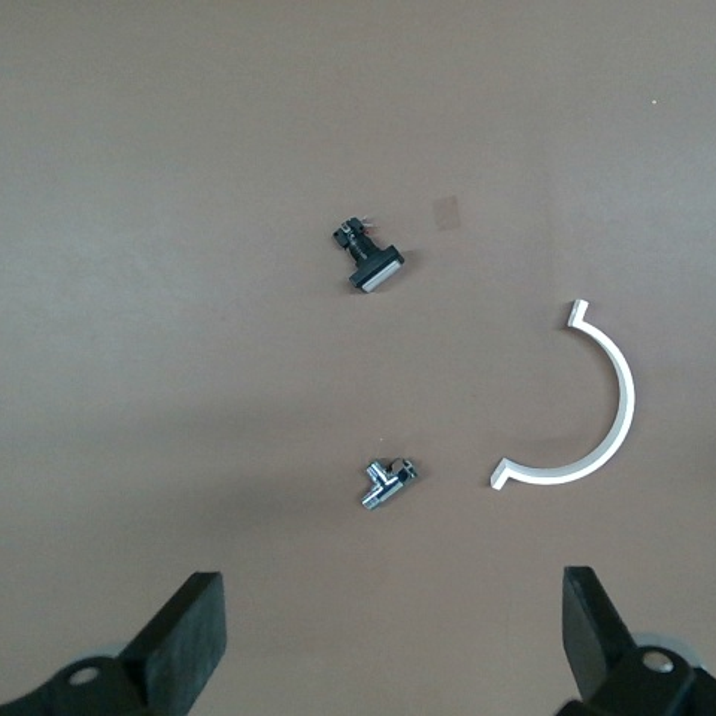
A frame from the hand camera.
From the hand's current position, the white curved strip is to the right.
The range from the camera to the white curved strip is 549 mm.
